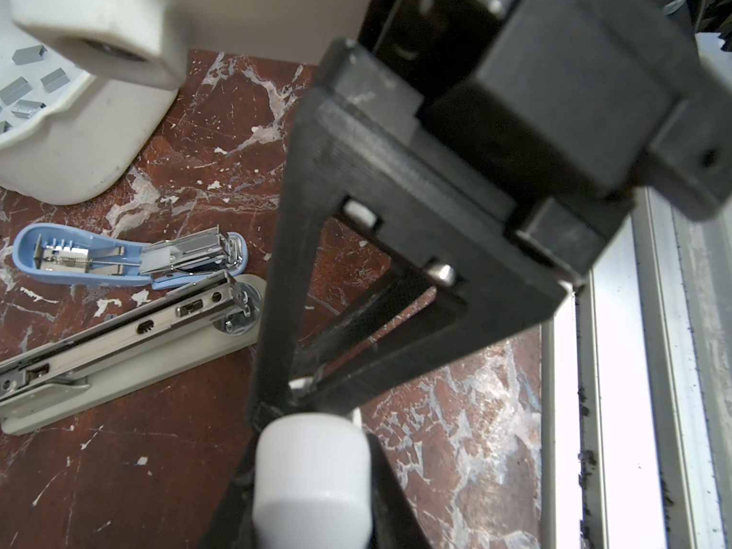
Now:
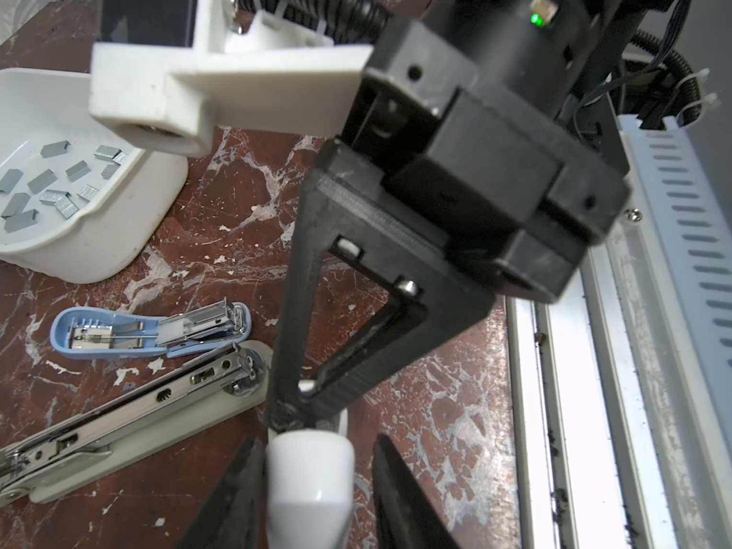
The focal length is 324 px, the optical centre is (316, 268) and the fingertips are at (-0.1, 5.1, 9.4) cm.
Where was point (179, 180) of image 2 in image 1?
[168, 92]
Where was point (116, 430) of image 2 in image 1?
[92, 361]
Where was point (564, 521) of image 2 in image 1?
[589, 485]
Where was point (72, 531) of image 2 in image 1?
[49, 464]
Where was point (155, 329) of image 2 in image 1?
[138, 257]
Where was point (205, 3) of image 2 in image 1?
out of view
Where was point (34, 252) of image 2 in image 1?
out of view
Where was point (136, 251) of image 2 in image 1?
[119, 171]
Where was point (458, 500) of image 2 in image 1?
[473, 456]
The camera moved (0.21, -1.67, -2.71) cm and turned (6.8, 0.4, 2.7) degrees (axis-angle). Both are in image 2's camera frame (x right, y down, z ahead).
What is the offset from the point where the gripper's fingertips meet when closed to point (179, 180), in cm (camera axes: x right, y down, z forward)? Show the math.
In image 1: (168, 92)
Lens distortion: small, but non-square pixels can throw off triangulation
Estimated depth: about 27.9 cm
Right of the camera: about -11.9 cm
Down from the camera: about -7.1 cm
From the fingertips = (right, down, depth) - fingertips = (-11.9, -7.1, 27.9) - (-0.1, 5.1, 9.4) = (-11.8, -12.2, 18.5) cm
Between the fingers? no
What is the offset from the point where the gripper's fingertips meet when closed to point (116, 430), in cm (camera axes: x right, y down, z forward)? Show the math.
In image 1: (92, 361)
Lens distortion: small
Corrected for the turn = (92, 361) rotated by (-6.8, -0.4, -2.7) degrees = (84, 416)
Disparity in x = 84 - 116 = -32 px
Pixels from centre = 84 - 316 = -232 px
Depth = (focal length * move right - pixels from centre * move ahead) / disparity = (324 * 0.21 - (-232) * (-2.71)) / (-32) = (68.04 - 628.72) / (-32) = -560.68 / (-32) = 17.5 cm
Right of the camera: about -10.8 cm
Down from the camera: about 8.2 cm
From the fingertips = (right, down, depth) - fingertips = (-10.8, 8.2, 17.5) - (-0.1, 5.1, 9.4) = (-10.7, 3.1, 8.1) cm
Between the fingers? no
